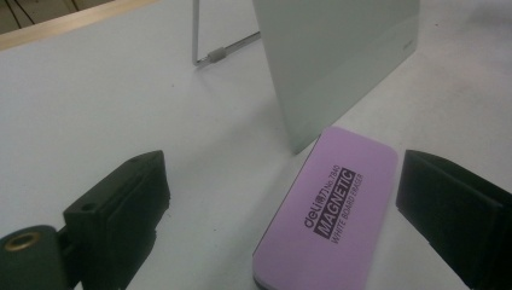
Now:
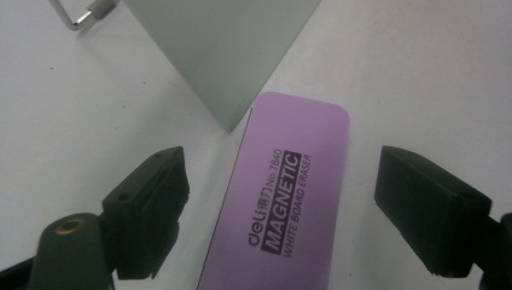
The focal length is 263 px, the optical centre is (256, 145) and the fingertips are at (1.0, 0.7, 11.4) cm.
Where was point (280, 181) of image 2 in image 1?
[336, 187]
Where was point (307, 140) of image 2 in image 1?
[361, 164]
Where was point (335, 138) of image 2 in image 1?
[385, 168]
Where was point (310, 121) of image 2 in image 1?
[366, 152]
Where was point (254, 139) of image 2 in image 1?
[319, 155]
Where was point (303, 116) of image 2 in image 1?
[360, 148]
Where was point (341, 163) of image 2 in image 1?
[388, 187]
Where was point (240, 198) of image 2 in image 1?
[302, 192]
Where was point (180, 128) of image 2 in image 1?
[256, 144]
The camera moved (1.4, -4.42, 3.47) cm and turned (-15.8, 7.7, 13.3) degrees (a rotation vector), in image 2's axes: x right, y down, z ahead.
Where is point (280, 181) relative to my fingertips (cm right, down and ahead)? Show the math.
Same point in image 1: (336, 187)
Lens distortion: small
With the camera's turn undone = (336, 187) rotated by (15.8, -7.7, -13.3) degrees = (298, 99)
Shift in y = 99 - 181 = -82 px
Pixels from centre = 99 - 145 = -46 px
Depth = (focal length * move down - pixels from centre * move ahead) / shift = (263 * (-4.42) - (-46) * 3.47) / (-82) = (-1162.46 - (-159.62)) / (-82) = -1002.84 / (-82) = 12.2 cm
Right of the camera = (x - centre x) * depth / focal length = (280 - 256) * 12.2 / 263 = 1.1 cm
Down from the camera = (y - centre y) * depth / focal length = (181 - 145) * 12.2 / 263 = 1.7 cm
Offset = (right, down, depth) - fingertips = (1.1, 1.7, 12.2) - (1.0, 0.7, 11.4) = (0.1, 1.0, 0.8) cm
If I closed now, would that point be between the fingertips? maybe
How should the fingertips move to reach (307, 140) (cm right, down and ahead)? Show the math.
Same point in image 1: (361, 164)
Lens distortion: small
With the camera's turn undone = (361, 164) rotated by (15.8, -7.7, -13.3) degrees = (318, 71)
Shift in y = 71 - 140 = -69 px
Pixels from centre = 71 - 145 = -74 px
Depth = (focal length * move down - pixels from centre * move ahead) / shift = (263 * (-4.42) - (-74) * 3.47) / (-69) = (-1162.46 - (-256.78)) / (-69) = -905.68 / (-69) = 13.1 cm
Right of the camera = (x - centre x) * depth / focal length = (307 - 256) * 13.1 / 263 = 2.5 cm
Down from the camera = (y - centre y) * depth / focal length = (140 - 145) * 13.1 / 263 = -0.2 cm
Offset = (right, down, depth) - fingertips = (2.5, -0.2, 13.1) - (1.0, 0.7, 11.4) = (1.5, -0.9, 1.7) cm
If I closed now, would that point be between the fingertips? no
